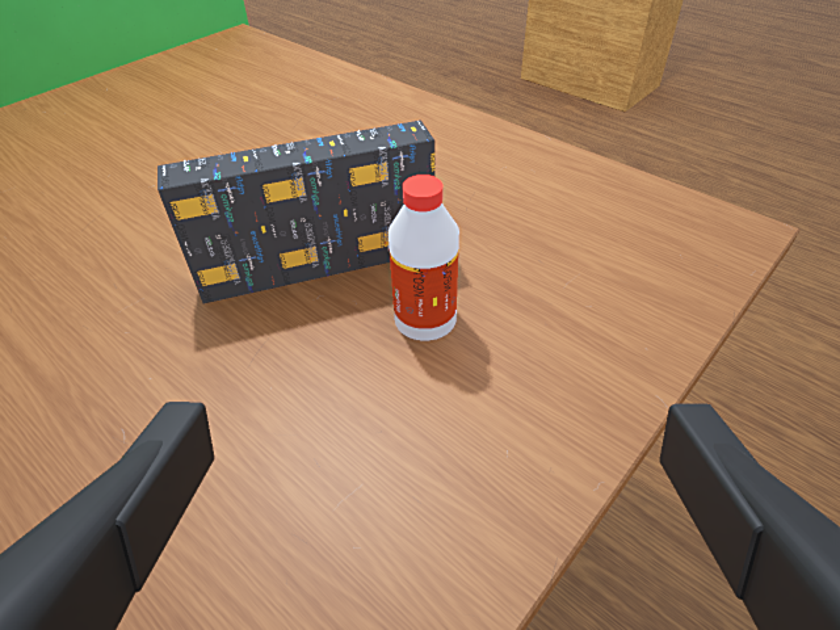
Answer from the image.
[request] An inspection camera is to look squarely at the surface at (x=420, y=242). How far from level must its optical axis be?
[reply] 29 deg
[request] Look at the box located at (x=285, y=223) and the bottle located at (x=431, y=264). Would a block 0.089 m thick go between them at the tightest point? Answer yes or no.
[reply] no
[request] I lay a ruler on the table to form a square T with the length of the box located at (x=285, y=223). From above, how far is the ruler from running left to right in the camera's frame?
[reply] 73 deg
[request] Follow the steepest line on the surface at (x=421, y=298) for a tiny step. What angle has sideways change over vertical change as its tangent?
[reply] 0 deg
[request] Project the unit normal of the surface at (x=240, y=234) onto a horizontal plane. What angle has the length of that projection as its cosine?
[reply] 0 deg
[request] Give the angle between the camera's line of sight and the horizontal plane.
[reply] 45 deg
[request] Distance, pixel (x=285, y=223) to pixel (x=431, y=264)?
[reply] 0.152 m
